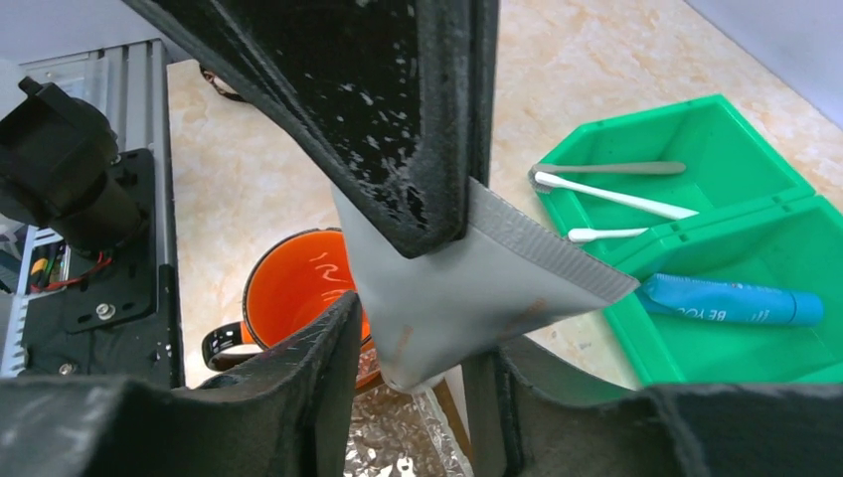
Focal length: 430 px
**For an arm entering from the right edge of the camera's view, which of the orange mug or the blue tube is first in line?
A) the blue tube
B) the orange mug**
A

**When listing objects in order starting from the image's right edge, does the blue tube come before or after the gripper?
A) before
B) after**
A

